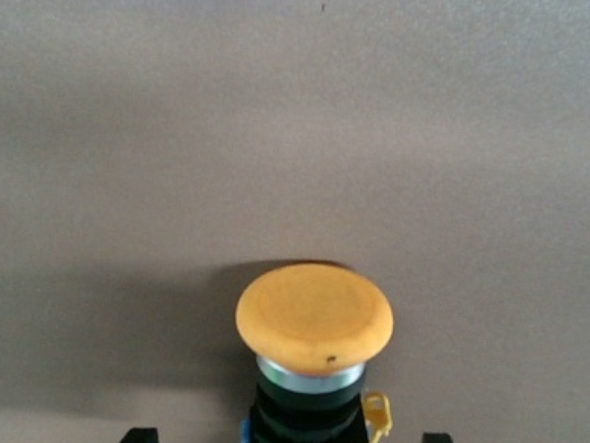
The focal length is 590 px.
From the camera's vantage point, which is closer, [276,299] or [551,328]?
[276,299]

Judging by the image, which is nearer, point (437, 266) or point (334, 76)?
point (334, 76)

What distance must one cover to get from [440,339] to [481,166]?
55mm

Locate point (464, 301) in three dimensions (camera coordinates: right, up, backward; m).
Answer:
(0.049, -0.023, -0.167)

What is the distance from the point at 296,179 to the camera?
0.15 meters

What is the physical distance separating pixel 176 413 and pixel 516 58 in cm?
13.7

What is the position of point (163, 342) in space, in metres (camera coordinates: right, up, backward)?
(-0.037, -0.034, -0.167)

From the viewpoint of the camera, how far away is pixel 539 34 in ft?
0.45

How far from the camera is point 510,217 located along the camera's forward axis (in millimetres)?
156

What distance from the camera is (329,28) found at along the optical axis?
13.3 centimetres

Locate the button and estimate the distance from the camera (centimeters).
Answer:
(310, 402), 13.9 centimeters

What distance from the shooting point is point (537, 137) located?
147mm

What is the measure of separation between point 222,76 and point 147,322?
0.07 meters

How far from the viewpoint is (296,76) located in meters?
0.14

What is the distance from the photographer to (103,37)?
5.19 inches

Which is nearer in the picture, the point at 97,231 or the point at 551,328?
the point at 97,231

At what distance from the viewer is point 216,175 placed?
0.15 meters

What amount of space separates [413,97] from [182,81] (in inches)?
2.12
